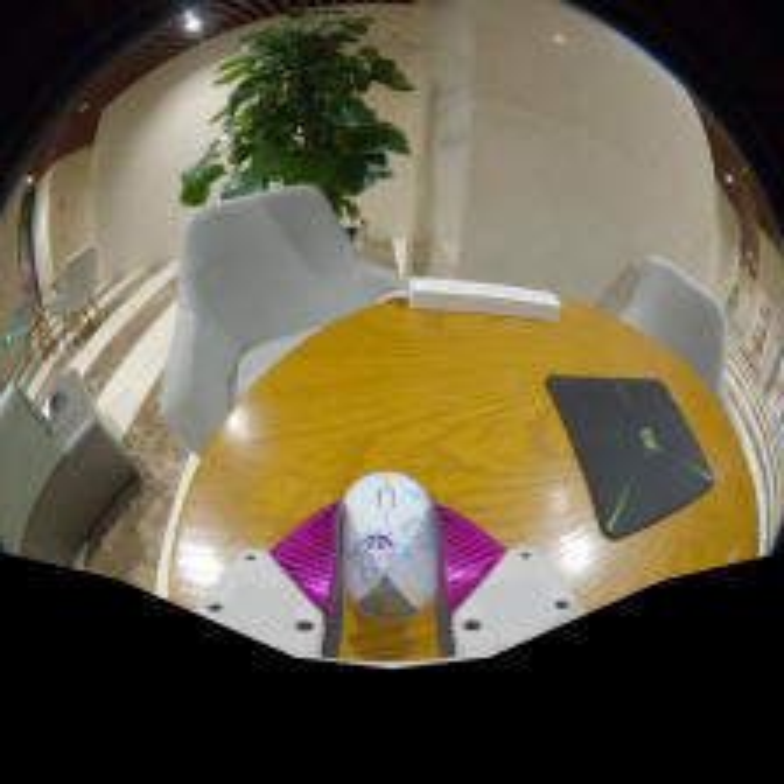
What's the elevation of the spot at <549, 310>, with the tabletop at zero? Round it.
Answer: 2 cm
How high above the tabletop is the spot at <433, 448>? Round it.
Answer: 0 cm
